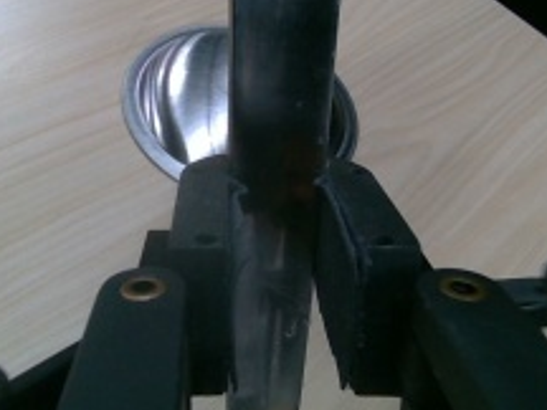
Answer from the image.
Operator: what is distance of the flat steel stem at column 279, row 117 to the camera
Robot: 92 mm
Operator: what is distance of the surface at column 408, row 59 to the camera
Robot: 410 mm
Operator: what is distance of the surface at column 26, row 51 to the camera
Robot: 320 mm
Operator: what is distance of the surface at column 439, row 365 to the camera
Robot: 69 mm
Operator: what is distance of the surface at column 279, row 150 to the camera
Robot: 94 mm
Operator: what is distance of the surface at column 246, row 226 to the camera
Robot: 97 mm
